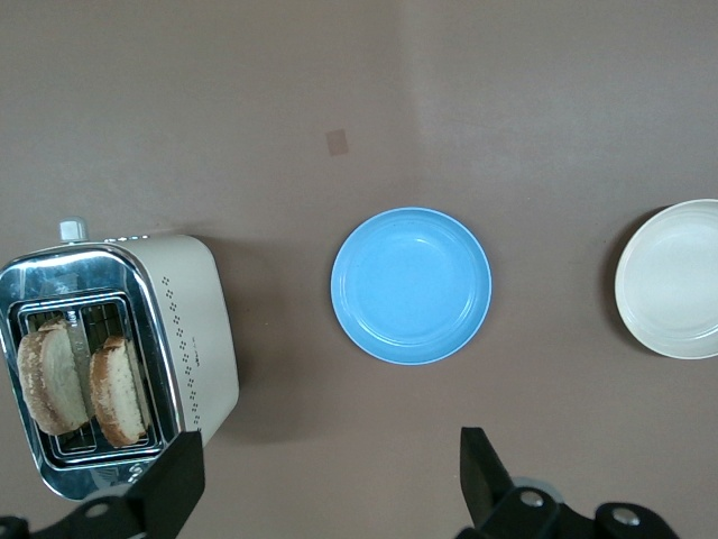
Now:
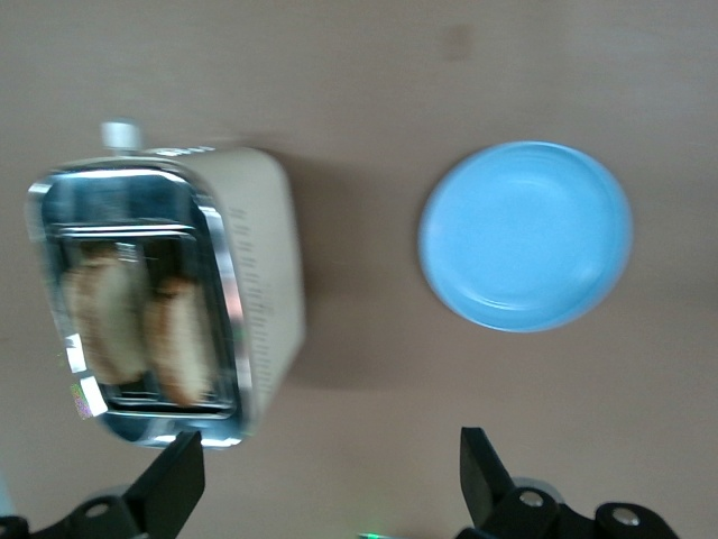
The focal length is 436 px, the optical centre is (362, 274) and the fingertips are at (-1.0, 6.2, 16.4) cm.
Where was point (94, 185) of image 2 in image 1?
[44, 267]
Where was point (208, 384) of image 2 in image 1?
[141, 427]
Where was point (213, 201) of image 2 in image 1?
[142, 271]
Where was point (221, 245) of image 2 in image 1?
[149, 305]
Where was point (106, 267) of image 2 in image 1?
[52, 331]
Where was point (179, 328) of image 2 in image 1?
[114, 375]
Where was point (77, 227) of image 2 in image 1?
[29, 303]
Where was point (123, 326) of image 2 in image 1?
[67, 381]
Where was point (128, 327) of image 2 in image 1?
[71, 382]
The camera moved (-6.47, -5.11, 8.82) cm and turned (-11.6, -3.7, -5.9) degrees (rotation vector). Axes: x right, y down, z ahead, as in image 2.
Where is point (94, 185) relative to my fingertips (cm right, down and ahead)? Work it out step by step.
Match in image 1: (44, 267)
Lens distortion: small
With the camera's turn undone = (44, 267) rotated by (11.6, 3.7, 5.9) degrees = (83, 148)
Disparity in y = 148 - 185 = -37 px
Pixels from centre = 148 - 274 = -126 px
Depth = (focal length · move down - pixels from centre · move ahead) / disparity = (436 · (-5.11) - (-126) · 8.82) / (-37) = (-2227.96 - (-1111.32)) / (-37) = -1116.64 / (-37) = 30.2 cm
Right of the camera ≈ -18.7 cm
Down from the camera ≈ -6.2 cm
Offset = (right, down, depth) - fingertips = (-18.7, -6.2, 30.2) - (-1.0, 6.2, 16.4) = (-17.7, -12.4, 13.8) cm
Is that point where the fingertips would close? no
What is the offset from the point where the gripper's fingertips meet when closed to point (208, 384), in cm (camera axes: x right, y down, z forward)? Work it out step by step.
Match in image 1: (141, 427)
Lens distortion: small
With the camera's turn undone = (141, 427) rotated by (11.6, 3.7, 5.9) degrees = (175, 310)
Disparity in y = 310 - 384 = -74 px
Pixels from centre = 310 - 274 = 36 px
Depth = (focal length · move down - pixels from centre · move ahead) / disparity = (436 · (-5.11) - 36 · 8.82) / (-74) = (-2227.96 - 317.52) / (-74) = -2545.48 / (-74) = 34.4 cm
Right of the camera = (x - centre x) · depth / focal length = (208 - 362) · 34.4 / 436 = -12.2 cm
Down from the camera = (y - centre y) · depth / focal length = (384 - 274) · 34.4 / 436 = 8.7 cm
Offset = (right, down, depth) - fingertips = (-12.2, 8.7, 34.4) - (-1.0, 6.2, 16.4) = (-11.2, 2.5, 18.0) cm
Is that point where the fingertips would close? no
